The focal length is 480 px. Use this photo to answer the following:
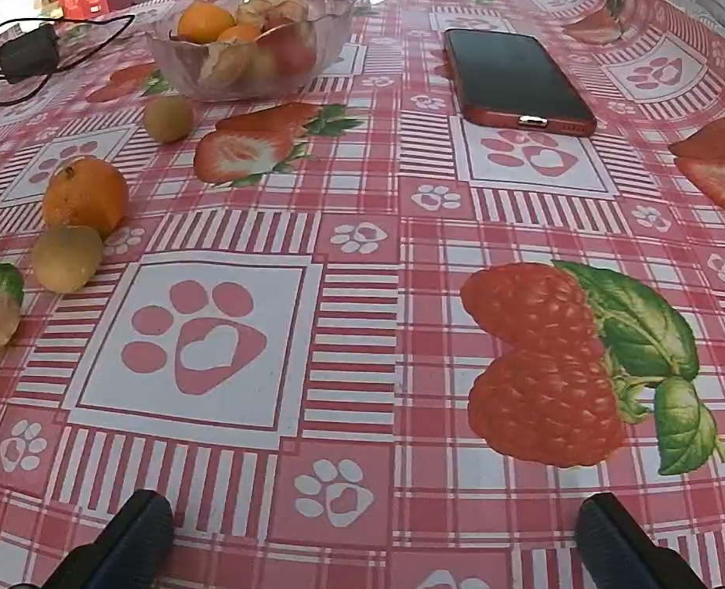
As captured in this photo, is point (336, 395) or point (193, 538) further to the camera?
point (336, 395)

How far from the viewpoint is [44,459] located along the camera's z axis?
0.114 metres

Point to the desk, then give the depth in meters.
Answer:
(367, 198), 0.193 meters

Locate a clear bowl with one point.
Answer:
(248,52)

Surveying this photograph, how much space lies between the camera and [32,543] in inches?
3.81

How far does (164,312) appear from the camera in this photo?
0.498ft

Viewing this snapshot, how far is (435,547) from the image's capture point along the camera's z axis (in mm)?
101

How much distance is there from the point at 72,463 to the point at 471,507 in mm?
111

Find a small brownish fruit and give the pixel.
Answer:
(67, 258)

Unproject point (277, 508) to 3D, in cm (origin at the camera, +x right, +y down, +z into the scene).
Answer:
(-2.1, 5.2, 10.9)

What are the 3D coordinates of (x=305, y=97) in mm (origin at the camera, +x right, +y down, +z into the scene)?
(-33, -115, 262)

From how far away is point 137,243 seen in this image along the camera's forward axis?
179 mm

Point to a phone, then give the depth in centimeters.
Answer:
(512, 75), 26.9 centimeters

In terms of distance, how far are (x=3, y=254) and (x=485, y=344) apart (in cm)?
21.5

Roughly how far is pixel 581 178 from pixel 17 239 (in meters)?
0.269

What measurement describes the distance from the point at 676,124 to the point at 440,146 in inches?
6.43

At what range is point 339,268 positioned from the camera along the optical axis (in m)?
0.165

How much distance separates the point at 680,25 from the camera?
25.7 centimetres

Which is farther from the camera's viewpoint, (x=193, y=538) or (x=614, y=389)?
(x=614, y=389)

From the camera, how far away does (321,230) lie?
0.179 m
